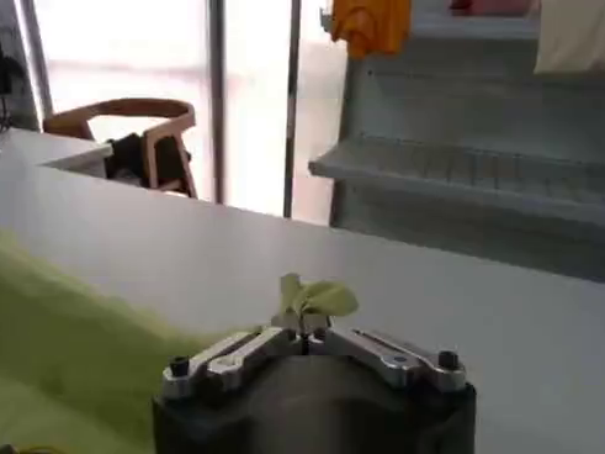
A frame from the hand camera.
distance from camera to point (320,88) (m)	1.6
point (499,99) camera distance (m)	1.2
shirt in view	Yes.
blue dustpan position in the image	Not visible.
